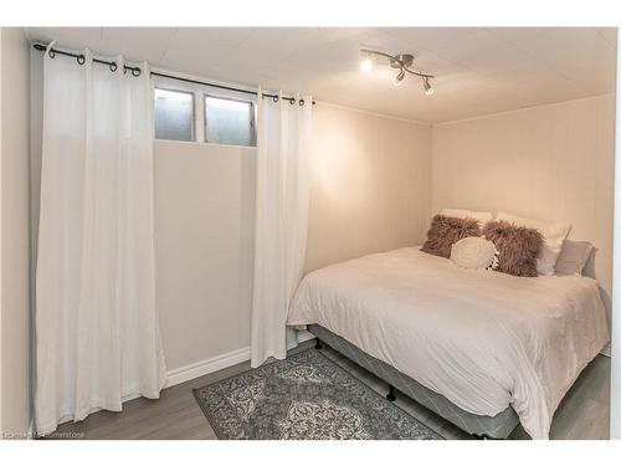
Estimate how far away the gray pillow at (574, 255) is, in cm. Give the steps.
Edges: (554, 274), (592, 244)
True span ~ 40.6 cm
Apparent span = sqrt((592 - 554)**2 + (274 - 244)**2) = 48 px
Focal length ~ 330 px
Distance = focal length * true span / apparent span = 330 * 40.6 / 48 = 279.1 cm
